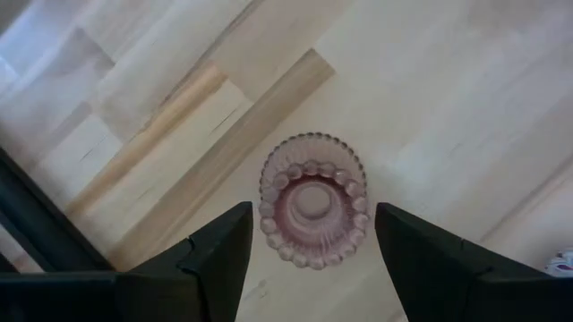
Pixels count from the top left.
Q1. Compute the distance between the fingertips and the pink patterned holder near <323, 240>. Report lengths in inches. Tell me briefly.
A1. 0.9 in, roughly.

